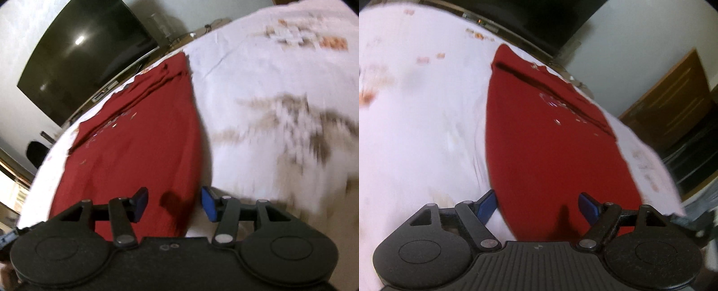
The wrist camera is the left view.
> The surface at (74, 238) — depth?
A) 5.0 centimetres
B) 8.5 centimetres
A)
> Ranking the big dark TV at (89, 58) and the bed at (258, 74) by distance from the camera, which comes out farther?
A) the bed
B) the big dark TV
B)
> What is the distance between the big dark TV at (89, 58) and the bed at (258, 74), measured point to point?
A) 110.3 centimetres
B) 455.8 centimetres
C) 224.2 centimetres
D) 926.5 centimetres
A)
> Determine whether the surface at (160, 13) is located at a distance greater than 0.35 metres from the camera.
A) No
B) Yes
B)
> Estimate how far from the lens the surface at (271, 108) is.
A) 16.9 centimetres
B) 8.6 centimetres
A)
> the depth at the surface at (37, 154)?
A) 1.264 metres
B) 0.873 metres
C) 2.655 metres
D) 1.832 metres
D)
